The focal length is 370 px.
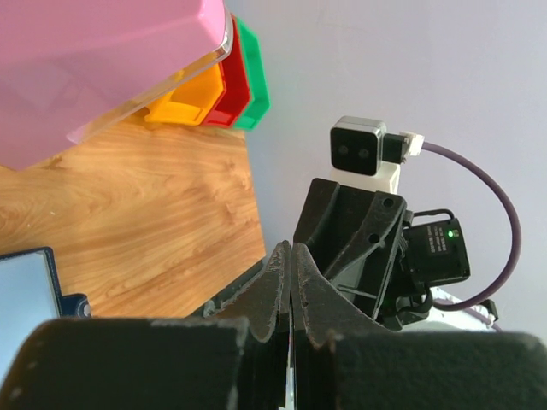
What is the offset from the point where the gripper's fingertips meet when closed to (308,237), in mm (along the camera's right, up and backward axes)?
(18, -5, -116)

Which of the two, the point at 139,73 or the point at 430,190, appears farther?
the point at 430,190

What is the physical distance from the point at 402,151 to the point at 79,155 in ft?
0.974

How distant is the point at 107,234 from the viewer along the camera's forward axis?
0.380 m

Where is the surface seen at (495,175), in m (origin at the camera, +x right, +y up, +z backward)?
(0.446, 0.060, -0.715)

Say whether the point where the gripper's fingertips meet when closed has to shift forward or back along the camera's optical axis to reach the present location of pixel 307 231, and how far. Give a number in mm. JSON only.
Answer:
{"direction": "forward", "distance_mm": 119}

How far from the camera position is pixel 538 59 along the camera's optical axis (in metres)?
0.668

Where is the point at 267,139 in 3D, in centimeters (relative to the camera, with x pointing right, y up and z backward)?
(-1.3, 14.7, -83.8)

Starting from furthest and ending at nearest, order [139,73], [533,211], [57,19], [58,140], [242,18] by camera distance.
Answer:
[242,18] > [533,211] > [58,140] > [139,73] > [57,19]

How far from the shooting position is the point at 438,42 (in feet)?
2.371

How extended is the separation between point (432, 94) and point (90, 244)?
678mm

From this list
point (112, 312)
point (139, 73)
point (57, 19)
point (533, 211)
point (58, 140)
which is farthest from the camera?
point (533, 211)

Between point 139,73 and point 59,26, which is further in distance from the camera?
point 139,73

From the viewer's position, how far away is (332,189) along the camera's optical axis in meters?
0.287

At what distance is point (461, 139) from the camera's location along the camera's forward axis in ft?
2.387

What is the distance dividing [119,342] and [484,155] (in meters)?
0.821

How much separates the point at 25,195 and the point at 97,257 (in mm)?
88

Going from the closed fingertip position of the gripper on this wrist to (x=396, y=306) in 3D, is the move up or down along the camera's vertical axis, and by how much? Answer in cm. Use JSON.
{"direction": "down", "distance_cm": 6.6}

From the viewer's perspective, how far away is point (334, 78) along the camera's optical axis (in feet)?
2.584

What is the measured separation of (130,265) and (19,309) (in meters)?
0.143

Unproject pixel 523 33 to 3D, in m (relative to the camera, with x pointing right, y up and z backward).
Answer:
(0.476, 0.327, -0.672)

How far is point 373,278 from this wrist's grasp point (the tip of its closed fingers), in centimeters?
13.7

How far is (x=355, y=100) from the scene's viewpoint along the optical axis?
2.557 ft

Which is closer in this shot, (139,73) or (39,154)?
(139,73)

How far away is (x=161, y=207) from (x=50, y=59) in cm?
28.8

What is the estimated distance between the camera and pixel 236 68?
62.8 cm

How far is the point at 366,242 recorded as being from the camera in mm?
254
